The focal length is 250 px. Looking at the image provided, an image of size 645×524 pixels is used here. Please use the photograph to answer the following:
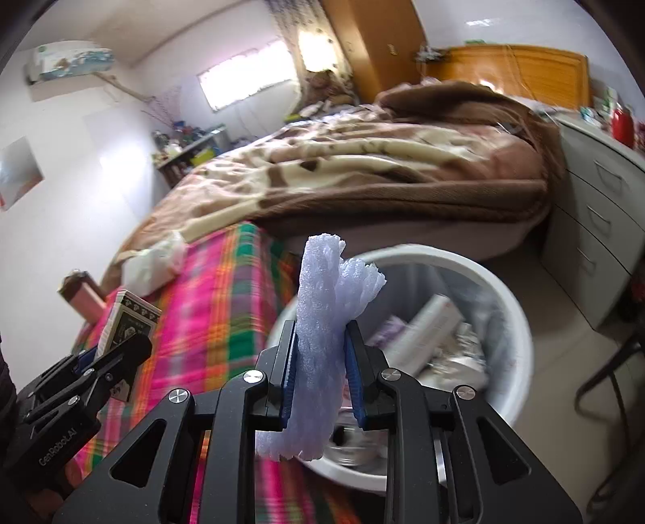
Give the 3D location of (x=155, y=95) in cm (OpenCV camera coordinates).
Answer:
(-177.2, -190.1, 181.4)

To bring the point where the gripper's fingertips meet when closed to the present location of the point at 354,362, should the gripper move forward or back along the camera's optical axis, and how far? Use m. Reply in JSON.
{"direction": "back", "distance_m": 0.041}

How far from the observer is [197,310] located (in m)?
0.318

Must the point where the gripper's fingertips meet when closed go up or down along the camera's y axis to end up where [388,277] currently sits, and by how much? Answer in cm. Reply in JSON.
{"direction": "up", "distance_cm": 2.5}

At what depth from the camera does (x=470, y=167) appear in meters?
0.489

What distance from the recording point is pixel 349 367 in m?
0.093

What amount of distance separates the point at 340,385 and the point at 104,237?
1913 mm

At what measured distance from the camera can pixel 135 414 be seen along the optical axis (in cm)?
21.1

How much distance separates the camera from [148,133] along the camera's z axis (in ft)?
6.185

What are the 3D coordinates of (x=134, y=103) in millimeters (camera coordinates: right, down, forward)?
(-1901, -1723, 1638)

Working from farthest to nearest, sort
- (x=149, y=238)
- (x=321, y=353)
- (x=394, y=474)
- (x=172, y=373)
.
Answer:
(x=149, y=238), (x=172, y=373), (x=321, y=353), (x=394, y=474)

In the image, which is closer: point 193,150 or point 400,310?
point 400,310

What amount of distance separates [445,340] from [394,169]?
17.38 inches

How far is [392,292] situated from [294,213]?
27.9 centimetres

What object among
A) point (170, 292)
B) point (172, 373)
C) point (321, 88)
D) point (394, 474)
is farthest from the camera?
point (321, 88)

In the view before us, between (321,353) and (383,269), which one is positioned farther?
(383,269)

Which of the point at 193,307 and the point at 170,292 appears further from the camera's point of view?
the point at 170,292

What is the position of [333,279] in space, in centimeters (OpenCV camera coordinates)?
(0.7, 0.5, 10.6)

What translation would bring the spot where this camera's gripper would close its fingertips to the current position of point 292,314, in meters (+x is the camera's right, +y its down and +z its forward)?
(-0.025, 0.011, 0.125)

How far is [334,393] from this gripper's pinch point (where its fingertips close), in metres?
0.036

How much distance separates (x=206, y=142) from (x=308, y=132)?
56.08 inches

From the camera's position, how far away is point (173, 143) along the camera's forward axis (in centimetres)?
203.3

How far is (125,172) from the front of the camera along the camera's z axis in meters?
1.555

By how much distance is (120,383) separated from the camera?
101mm

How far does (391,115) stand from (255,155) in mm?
675

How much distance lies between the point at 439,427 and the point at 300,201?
484 millimetres

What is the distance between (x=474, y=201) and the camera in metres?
0.441
